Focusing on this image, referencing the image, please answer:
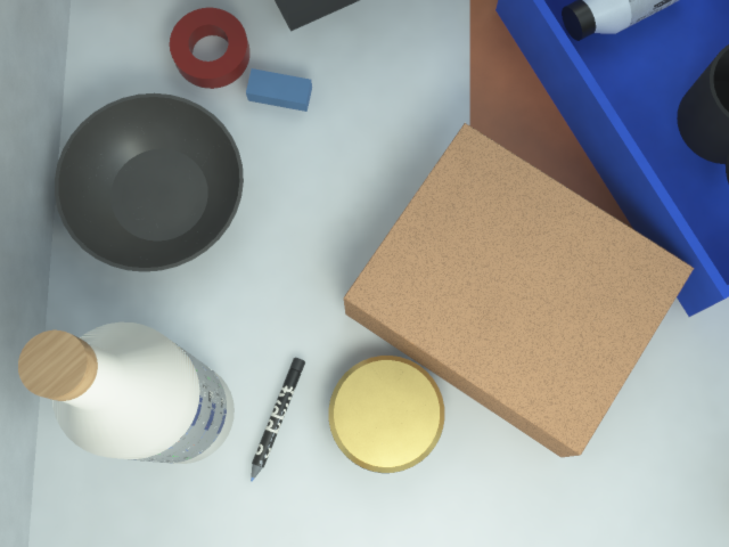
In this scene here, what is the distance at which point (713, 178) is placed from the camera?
2.449 ft

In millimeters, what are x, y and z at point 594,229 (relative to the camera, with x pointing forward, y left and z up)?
(671, -166, 32)

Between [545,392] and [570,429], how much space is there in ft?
0.099

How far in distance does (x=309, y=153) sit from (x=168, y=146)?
11.2 centimetres

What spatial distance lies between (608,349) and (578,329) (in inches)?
1.00

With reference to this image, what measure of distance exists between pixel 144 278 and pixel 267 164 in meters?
0.132

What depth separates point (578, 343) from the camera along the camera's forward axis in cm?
65.3

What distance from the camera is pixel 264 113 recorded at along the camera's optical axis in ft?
2.508

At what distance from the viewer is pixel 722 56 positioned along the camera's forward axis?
70.2 centimetres

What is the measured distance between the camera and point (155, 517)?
0.696m

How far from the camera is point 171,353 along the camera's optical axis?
527mm

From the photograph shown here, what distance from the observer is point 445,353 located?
65.1cm

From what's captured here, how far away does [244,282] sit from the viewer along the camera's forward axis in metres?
0.734

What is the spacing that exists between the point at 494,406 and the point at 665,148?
0.854 ft

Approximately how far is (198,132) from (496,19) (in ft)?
0.867

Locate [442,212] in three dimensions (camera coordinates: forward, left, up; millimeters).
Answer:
(674, -56, 44)

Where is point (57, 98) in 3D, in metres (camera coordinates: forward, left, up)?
(0.754, 0.243, 0.139)

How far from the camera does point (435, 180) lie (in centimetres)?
67.9
